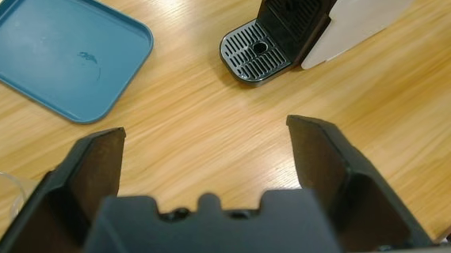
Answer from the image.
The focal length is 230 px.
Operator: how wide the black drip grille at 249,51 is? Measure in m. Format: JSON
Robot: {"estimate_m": 0.069}
